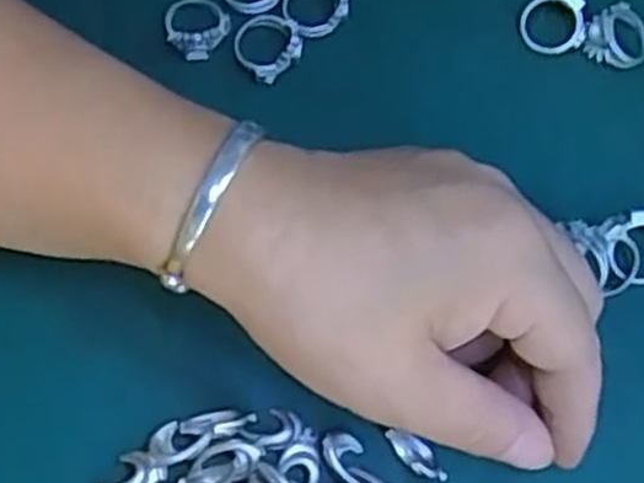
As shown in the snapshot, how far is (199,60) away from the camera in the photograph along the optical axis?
12.09 inches

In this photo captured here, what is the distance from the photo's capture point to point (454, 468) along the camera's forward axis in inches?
10.88

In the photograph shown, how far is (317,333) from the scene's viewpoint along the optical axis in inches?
8.87

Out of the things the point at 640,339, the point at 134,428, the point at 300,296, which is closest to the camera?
the point at 300,296

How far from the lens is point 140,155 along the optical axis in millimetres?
233

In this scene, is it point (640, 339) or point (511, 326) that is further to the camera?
point (640, 339)

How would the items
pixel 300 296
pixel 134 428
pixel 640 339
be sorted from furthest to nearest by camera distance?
pixel 640 339, pixel 134 428, pixel 300 296

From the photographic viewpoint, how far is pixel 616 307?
298mm

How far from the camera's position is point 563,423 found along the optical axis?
259 mm

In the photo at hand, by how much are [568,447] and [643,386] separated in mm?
46

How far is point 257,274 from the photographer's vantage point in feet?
0.740

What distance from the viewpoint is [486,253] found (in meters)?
0.224

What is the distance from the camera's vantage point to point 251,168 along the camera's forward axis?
0.236 meters

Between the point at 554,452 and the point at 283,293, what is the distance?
9.5 centimetres

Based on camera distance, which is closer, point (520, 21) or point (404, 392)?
point (404, 392)

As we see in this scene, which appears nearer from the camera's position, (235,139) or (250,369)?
(235,139)

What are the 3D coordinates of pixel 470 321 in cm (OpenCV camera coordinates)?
(3.6, 1.9, 23.2)

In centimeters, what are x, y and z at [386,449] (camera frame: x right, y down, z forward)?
(1.8, 6.0, 27.6)

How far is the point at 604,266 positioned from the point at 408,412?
0.287ft

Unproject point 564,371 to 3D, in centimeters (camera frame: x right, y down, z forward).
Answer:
(6.2, 3.3, 24.9)

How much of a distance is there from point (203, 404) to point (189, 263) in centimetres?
5.7

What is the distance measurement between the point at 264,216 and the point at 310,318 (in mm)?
28
